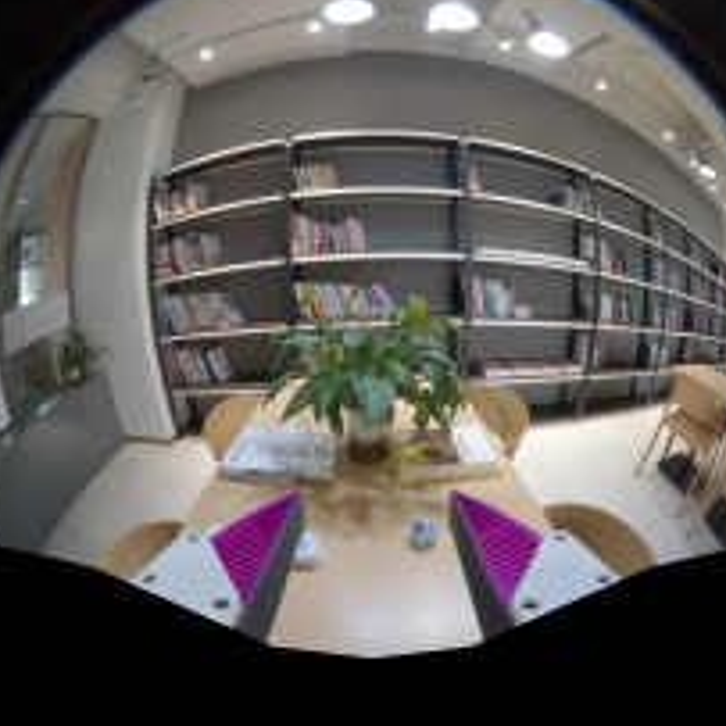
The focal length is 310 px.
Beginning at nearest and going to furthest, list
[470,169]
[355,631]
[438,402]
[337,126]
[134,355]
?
1. [355,631]
2. [438,402]
3. [470,169]
4. [337,126]
5. [134,355]

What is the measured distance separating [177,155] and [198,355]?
5.637 ft

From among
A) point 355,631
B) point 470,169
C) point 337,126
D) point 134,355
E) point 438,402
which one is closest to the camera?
point 355,631

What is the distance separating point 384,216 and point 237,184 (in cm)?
110.8

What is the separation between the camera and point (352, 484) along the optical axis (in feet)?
1.970

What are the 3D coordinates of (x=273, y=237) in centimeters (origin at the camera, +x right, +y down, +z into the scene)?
(-63.0, -88.1, 201.5)

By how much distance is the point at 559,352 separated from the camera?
2.268 m

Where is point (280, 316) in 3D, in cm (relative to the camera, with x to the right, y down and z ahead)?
(-59.9, -34.2, 221.6)

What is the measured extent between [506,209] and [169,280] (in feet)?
7.920

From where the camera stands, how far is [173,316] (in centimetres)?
198.9

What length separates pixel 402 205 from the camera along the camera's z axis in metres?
1.946

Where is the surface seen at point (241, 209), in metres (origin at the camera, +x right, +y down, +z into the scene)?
(-0.822, -1.040, 1.811)

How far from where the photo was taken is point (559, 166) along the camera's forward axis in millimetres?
1589

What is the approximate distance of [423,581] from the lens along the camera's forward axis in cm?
36.8

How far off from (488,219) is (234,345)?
82.93 inches

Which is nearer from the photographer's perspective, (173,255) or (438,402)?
(438,402)

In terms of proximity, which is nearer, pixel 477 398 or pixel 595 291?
pixel 477 398

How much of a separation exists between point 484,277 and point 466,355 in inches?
23.18

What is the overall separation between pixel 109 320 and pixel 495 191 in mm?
3042

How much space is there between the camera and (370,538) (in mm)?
462

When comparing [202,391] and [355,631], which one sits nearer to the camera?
[355,631]

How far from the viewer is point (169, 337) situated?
76.61 inches

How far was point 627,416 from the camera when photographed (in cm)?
205.7
